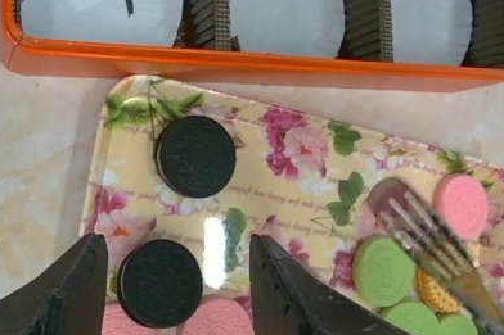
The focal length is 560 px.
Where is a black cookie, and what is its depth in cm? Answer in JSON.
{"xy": [161, 284], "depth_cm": 29.4}
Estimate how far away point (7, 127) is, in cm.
28.8
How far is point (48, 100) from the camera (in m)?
0.296
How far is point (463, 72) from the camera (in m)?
0.321
